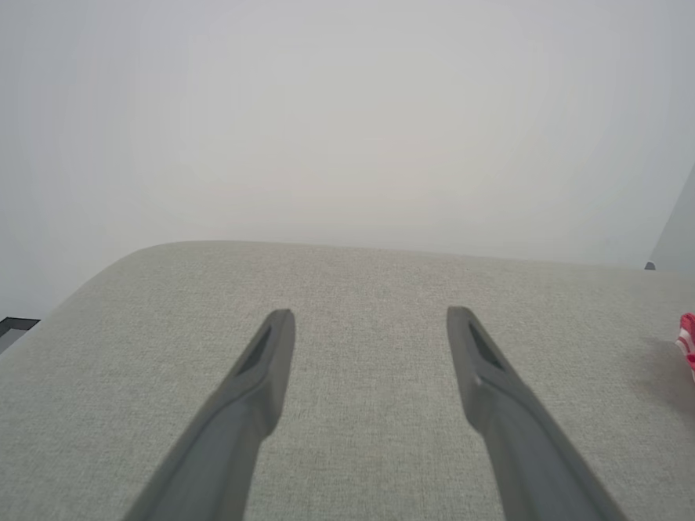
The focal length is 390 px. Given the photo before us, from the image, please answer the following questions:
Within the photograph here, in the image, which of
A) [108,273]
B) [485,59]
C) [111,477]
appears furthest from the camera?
[485,59]

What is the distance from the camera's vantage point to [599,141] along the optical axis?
0.63m

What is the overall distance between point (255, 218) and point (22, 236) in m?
0.51

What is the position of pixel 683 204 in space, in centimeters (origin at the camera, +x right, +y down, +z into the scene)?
(63.7, -10.6, 66.4)

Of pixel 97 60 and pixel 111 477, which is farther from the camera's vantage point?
pixel 97 60

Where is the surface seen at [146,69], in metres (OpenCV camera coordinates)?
(-0.334, -0.319, 0.645)

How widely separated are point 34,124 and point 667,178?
45.77 inches

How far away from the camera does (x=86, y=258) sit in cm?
85.4

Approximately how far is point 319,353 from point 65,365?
0.20 metres

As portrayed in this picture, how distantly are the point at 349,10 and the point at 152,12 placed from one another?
31.1cm

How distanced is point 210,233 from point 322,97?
1.166ft

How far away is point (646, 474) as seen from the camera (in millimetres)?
221

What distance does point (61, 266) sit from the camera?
0.87m

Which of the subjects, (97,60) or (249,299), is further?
(97,60)

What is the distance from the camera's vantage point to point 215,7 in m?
0.59

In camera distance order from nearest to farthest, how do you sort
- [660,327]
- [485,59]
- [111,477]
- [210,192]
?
[111,477], [660,327], [485,59], [210,192]

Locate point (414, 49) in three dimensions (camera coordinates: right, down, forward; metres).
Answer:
(0.105, -0.334, 0.588)

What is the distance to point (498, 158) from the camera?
661mm

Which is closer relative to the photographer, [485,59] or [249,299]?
[249,299]

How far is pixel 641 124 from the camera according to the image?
23.90 inches

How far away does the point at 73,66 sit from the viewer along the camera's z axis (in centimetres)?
65.4

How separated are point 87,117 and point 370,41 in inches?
20.37

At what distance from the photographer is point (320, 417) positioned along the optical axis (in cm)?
26.2
